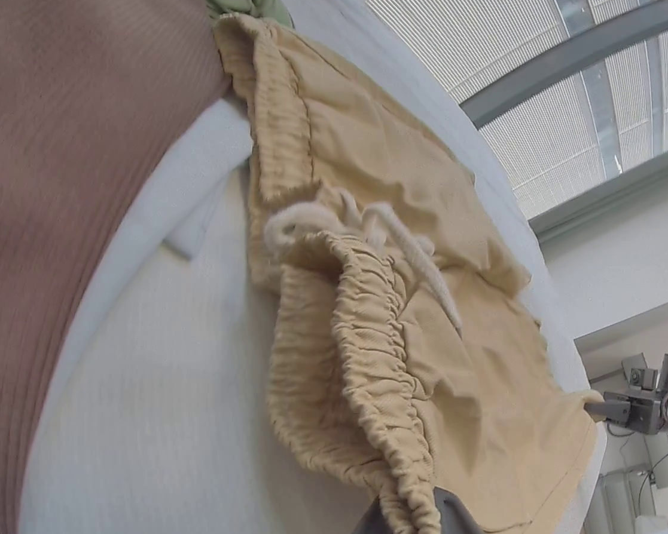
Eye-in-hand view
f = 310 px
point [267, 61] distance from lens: 158 millimetres.
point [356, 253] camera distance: 106 millimetres.
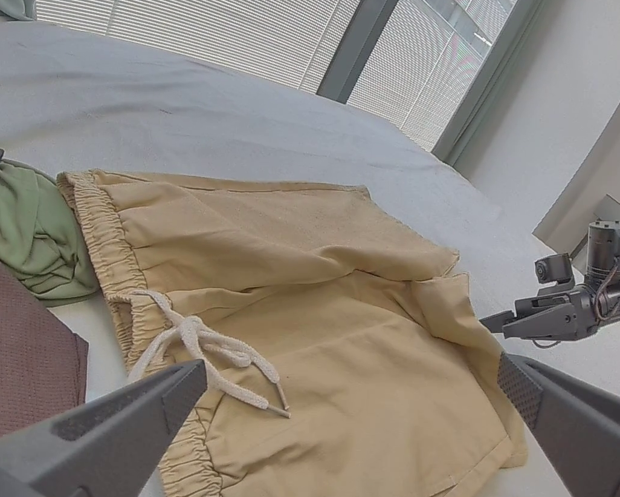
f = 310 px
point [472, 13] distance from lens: 1341 millimetres.
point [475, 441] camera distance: 234 millimetres.
